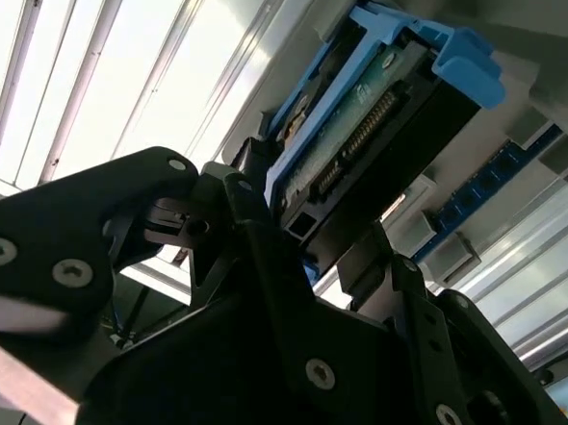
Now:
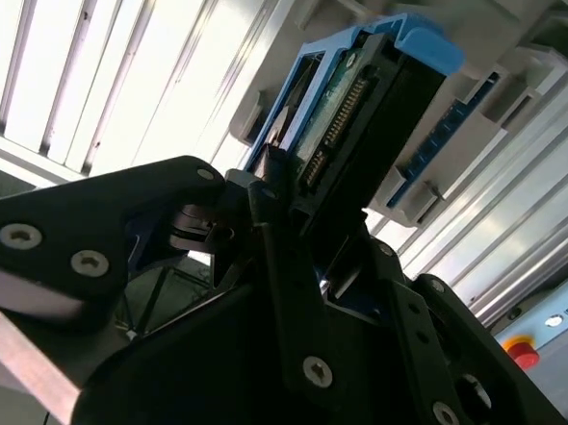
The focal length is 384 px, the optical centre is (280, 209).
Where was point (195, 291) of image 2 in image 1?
hidden
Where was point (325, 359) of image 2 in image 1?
on the gripper
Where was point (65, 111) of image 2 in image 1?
[14, 118]
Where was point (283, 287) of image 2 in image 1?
on the gripper
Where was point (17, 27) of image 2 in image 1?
out of view
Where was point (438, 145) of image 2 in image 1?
[482, 197]
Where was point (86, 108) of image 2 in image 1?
[39, 116]
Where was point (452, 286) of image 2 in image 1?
hidden
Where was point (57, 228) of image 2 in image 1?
on the gripper
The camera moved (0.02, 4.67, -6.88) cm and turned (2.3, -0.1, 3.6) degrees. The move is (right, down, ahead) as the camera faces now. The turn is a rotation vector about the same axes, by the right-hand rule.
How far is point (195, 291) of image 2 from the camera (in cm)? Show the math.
Same point in image 1: hidden, so can't triangulate
Depth by eye ≈ 151.6 cm
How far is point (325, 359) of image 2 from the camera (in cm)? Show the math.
Same point in image 1: it moves with the camera, so can't triangulate
Depth by eye ≈ 6.8 cm
